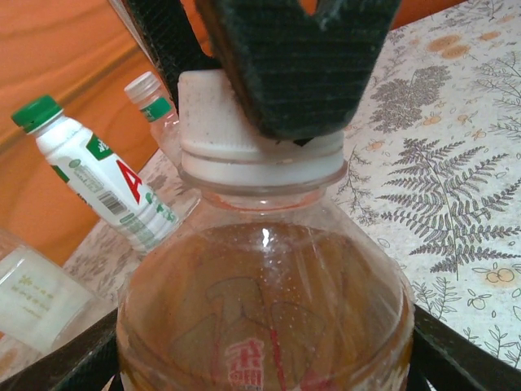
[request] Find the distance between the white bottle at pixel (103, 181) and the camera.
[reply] I'd estimate 32.5 cm.
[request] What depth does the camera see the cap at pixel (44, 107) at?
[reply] Close to 29.5 cm.
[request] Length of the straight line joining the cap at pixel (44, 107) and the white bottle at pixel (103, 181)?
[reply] Straight line: 8.5 cm.
